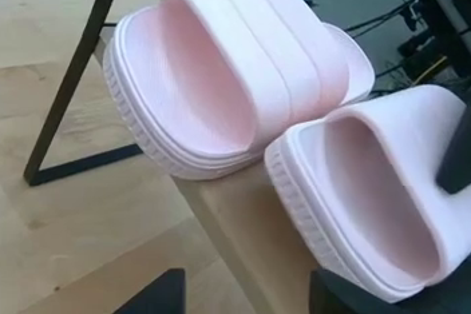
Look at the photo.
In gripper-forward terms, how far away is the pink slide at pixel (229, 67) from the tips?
13.4 centimetres.

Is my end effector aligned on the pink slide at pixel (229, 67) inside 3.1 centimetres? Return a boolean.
False

